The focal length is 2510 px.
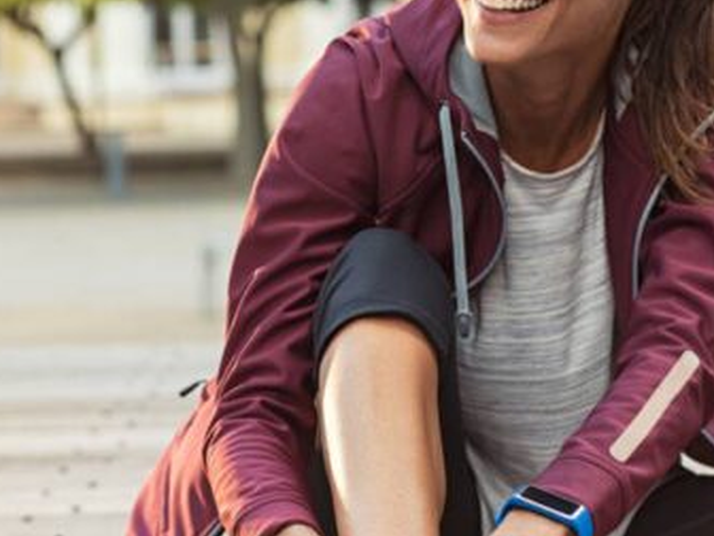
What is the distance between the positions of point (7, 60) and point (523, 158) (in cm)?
4575

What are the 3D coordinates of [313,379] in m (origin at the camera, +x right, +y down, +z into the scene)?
(-0.06, 0.15, 3.37)

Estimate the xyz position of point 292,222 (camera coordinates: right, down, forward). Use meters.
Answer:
(-0.09, -0.06, 3.37)

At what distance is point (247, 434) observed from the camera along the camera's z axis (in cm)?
327

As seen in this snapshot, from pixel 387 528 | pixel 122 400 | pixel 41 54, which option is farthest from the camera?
pixel 41 54

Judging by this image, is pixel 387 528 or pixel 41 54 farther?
pixel 41 54

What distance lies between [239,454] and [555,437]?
1.60ft

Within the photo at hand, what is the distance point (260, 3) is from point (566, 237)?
84.4ft

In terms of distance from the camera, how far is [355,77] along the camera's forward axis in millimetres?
3385

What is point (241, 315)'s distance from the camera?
336 cm

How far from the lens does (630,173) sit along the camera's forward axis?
341cm

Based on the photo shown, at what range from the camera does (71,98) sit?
33.0 m

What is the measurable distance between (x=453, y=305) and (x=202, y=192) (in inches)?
931

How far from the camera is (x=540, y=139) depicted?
3.42 meters

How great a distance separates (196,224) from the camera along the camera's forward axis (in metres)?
21.7

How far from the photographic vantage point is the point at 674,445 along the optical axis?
3.23 meters

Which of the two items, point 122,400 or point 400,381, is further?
point 122,400

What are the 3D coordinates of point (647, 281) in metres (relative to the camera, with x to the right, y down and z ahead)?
(0.39, 0.02, 3.36)

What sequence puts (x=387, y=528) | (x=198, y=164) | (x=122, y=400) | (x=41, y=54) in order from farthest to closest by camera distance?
(x=41, y=54) → (x=198, y=164) → (x=122, y=400) → (x=387, y=528)

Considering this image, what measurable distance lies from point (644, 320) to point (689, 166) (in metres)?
0.22

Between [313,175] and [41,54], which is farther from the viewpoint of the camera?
[41,54]

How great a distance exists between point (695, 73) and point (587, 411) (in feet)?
1.60

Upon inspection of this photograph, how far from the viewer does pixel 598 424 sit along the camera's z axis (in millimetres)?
3172
